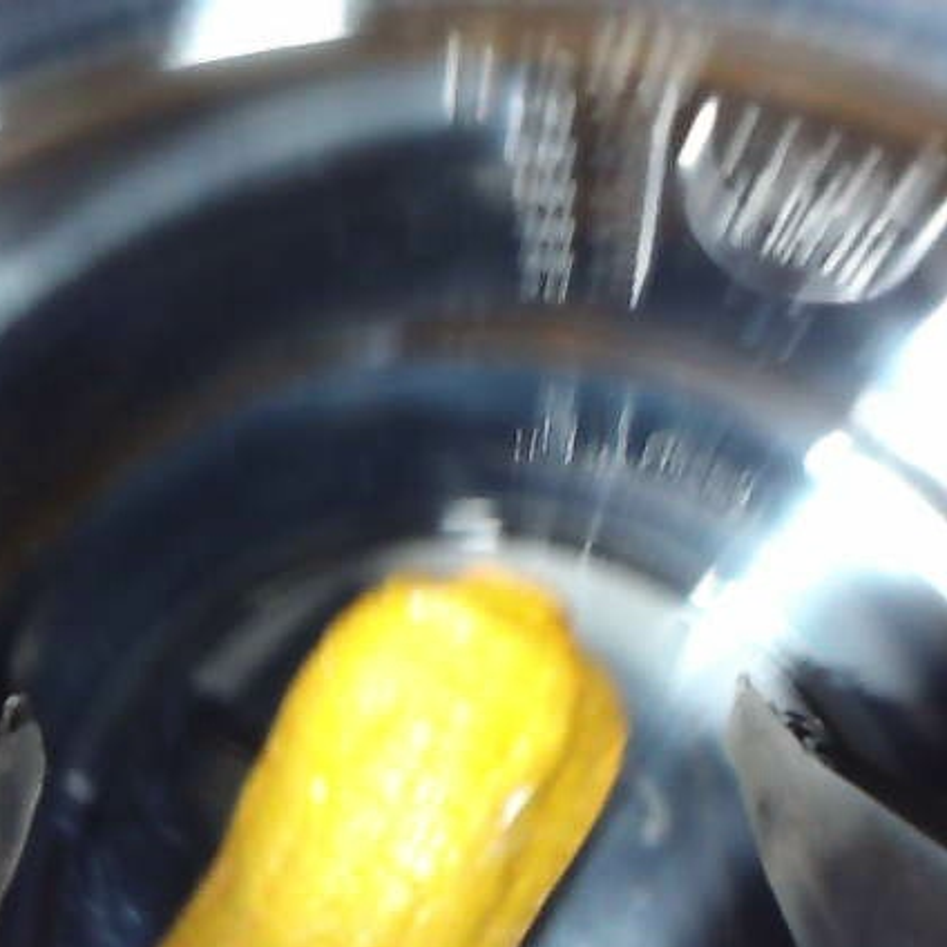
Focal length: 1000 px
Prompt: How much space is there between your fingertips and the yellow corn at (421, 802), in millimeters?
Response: 21 mm away.

